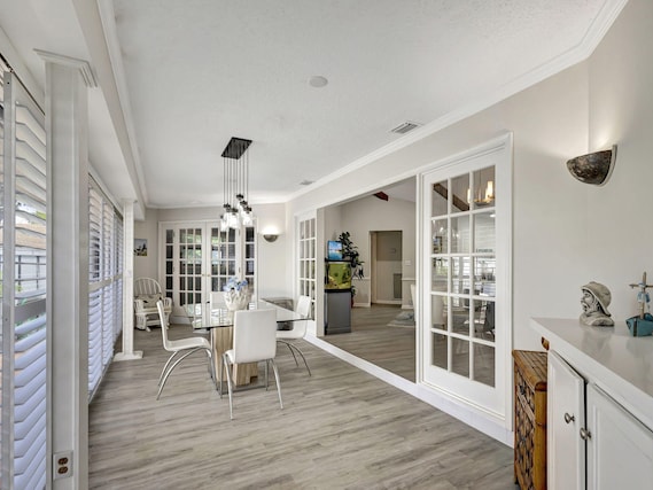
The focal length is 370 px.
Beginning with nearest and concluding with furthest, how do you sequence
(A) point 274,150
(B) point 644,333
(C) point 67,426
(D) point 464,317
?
1. (B) point 644,333
2. (C) point 67,426
3. (D) point 464,317
4. (A) point 274,150

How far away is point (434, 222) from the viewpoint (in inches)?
130

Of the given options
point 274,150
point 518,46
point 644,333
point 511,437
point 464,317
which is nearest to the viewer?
point 644,333

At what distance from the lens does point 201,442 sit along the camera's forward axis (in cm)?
271

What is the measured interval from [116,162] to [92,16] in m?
1.82

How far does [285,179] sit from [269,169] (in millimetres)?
674

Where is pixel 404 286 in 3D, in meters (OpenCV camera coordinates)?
(2.16, 1.13, 9.98)

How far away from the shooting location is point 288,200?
23.6 feet

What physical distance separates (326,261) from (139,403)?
11.8 ft

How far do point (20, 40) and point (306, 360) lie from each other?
423 cm

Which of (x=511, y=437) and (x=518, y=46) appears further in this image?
(x=511, y=437)

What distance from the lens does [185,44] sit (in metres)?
2.02

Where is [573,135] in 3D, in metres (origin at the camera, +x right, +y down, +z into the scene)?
(1.49, -0.66, 2.15)

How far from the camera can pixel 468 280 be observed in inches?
115

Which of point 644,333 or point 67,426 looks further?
point 67,426

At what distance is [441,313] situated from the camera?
3.24 m

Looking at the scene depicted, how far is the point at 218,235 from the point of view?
7884 millimetres

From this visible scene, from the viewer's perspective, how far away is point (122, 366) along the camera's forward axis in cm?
469

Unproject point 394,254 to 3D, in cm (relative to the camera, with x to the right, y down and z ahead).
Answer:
(208, 28, 1108)

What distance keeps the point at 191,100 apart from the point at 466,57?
6.31 feet

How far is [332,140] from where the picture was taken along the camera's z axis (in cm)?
370

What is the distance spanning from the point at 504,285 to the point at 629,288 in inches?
38.5

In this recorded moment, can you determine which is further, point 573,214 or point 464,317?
point 464,317
